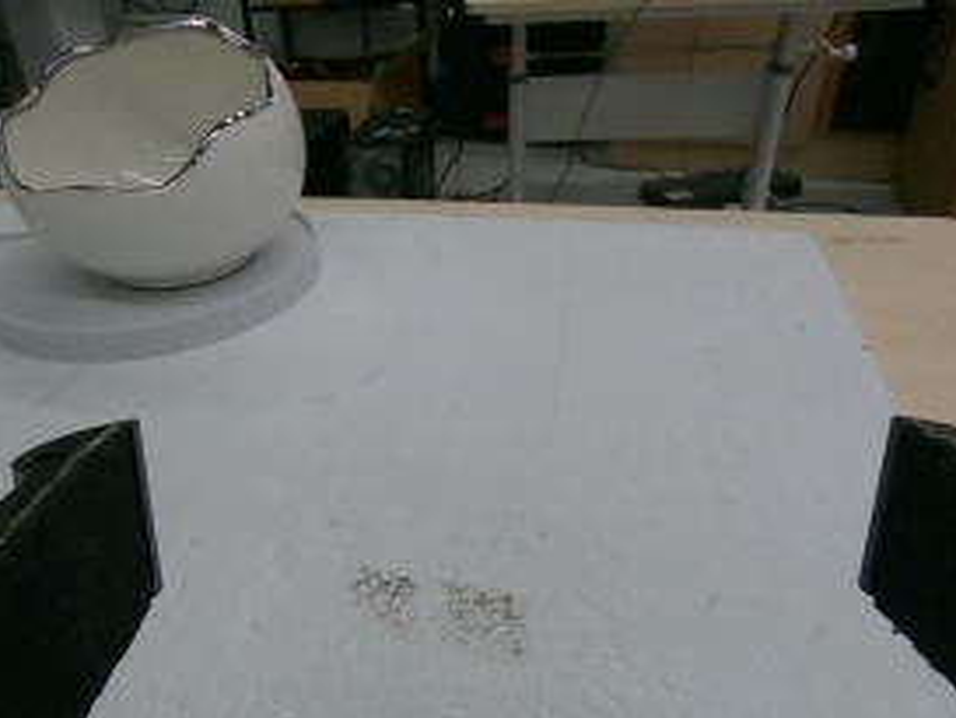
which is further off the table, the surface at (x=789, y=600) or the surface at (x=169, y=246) The surface at (x=169, y=246).
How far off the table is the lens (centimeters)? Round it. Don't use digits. Seventeen centimetres.
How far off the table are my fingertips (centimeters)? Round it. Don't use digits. Ten centimetres.
